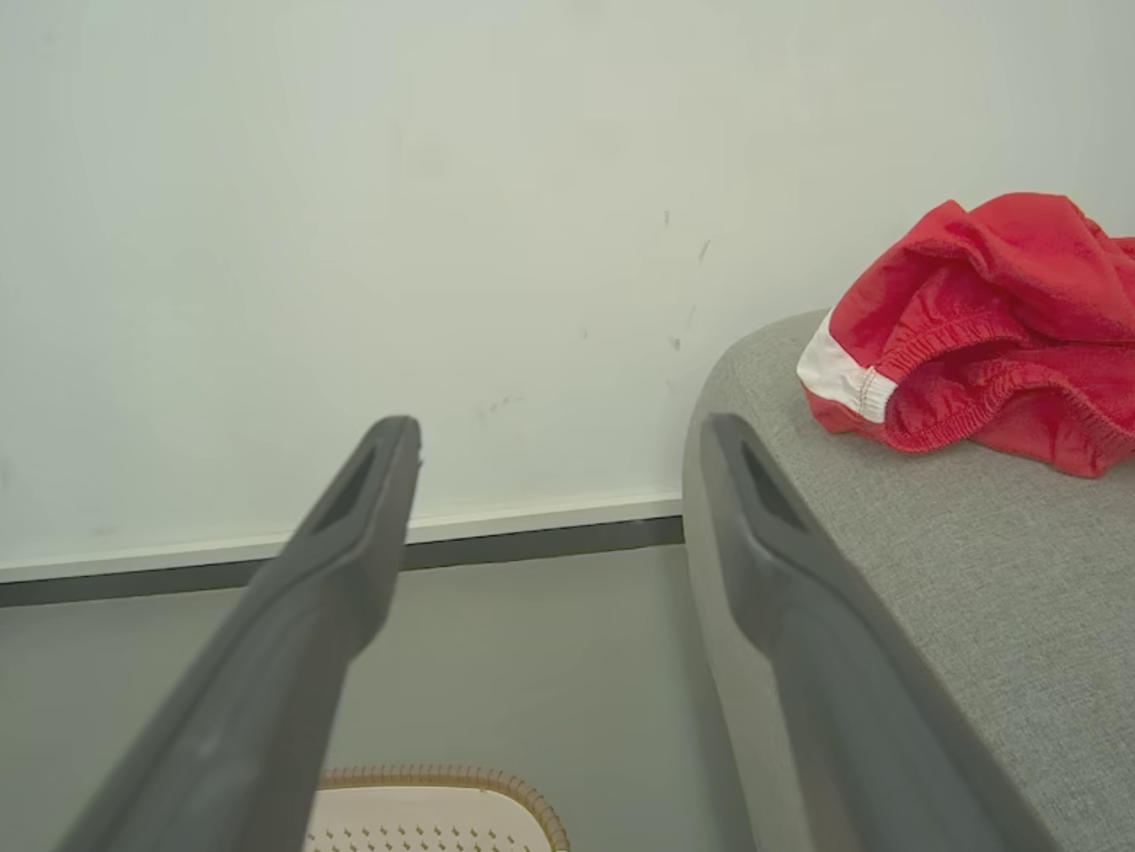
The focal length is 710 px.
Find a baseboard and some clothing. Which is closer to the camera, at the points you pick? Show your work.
Baseboard: pixel (625, 509), depth ≈ 80.4 cm
Clothing: pixel (1013, 338), depth ≈ 33.5 cm
Compare the depths: 33.5 < 80.4
Closer: clothing
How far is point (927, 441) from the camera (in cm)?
35.3
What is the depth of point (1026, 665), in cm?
25.7
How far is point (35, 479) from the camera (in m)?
0.793
